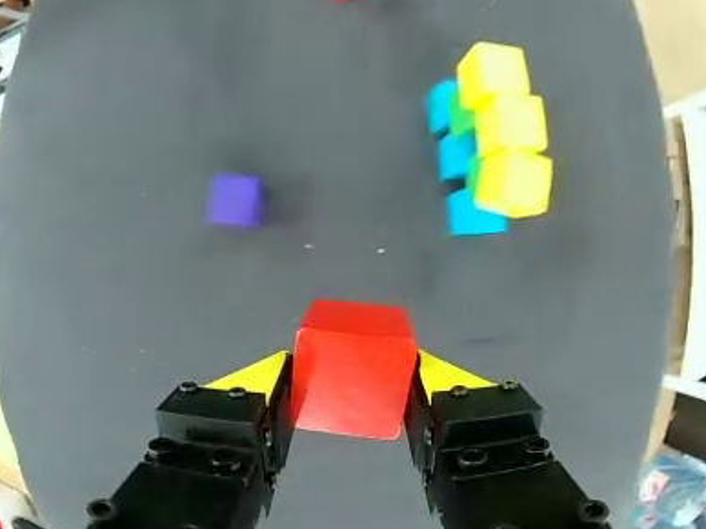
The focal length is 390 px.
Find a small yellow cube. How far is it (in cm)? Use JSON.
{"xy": [510, 120], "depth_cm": 19.0}
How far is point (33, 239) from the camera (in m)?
0.230
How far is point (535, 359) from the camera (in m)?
0.274
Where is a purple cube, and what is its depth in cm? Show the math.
Pixel: (235, 193)
Endpoints: (232, 224), (237, 175)
Apparent span = √((237 − 232)² + (224 − 175)²) = 49 px
Real span ≈ 3.0 cm
Distance = focal length × real span ÷ apparent span = 390 × 3.0 ÷ 49 = 23.9 cm
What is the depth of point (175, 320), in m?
0.243
